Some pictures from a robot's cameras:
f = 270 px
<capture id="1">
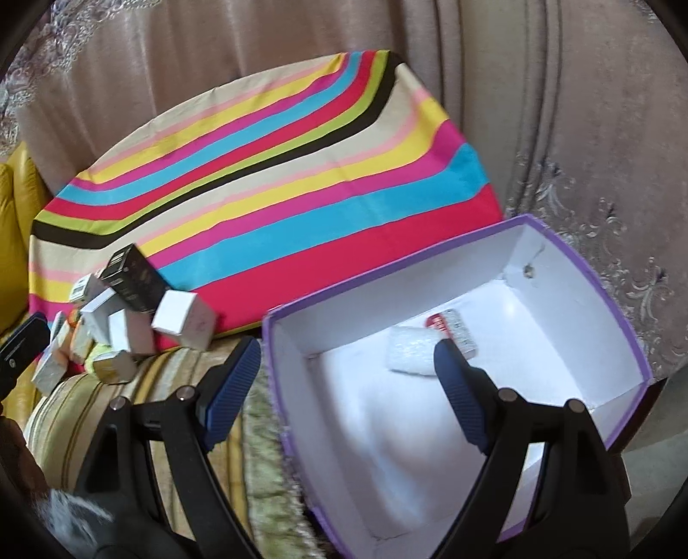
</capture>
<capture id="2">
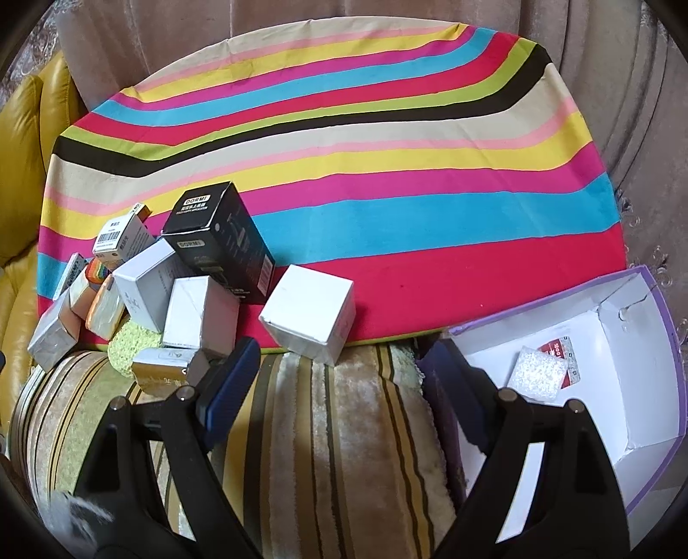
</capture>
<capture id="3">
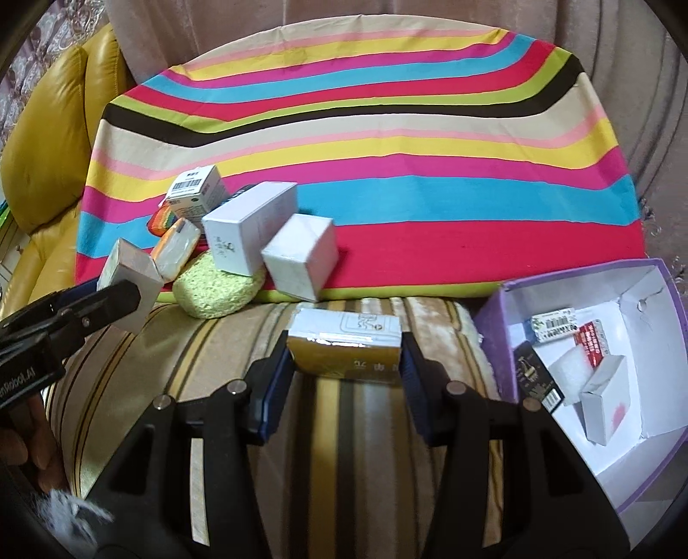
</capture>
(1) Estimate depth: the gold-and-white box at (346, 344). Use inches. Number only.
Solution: 3.8
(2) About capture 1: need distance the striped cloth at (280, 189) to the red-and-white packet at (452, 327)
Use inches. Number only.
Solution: 11.4
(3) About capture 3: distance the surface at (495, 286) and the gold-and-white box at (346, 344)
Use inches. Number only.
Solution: 5.7
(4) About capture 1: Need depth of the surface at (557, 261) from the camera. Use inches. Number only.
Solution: 8.9
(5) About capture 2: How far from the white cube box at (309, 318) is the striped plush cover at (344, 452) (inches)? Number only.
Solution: 2.8
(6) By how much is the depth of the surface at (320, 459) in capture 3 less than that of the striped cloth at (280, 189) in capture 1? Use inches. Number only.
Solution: 10.6
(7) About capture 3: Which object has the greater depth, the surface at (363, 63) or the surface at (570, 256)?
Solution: surface at (363, 63)
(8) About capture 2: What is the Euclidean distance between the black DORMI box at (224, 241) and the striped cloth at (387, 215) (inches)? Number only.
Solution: 5.5
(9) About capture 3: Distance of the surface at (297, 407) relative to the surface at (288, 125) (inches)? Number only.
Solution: 15.4
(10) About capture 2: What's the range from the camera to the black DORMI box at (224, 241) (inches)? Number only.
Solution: 5.2
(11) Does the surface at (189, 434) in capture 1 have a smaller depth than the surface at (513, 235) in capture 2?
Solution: Yep.
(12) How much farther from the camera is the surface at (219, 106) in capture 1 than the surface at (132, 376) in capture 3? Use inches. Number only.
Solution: 15.8
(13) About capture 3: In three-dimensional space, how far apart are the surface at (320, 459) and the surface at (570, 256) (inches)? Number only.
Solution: 10.1
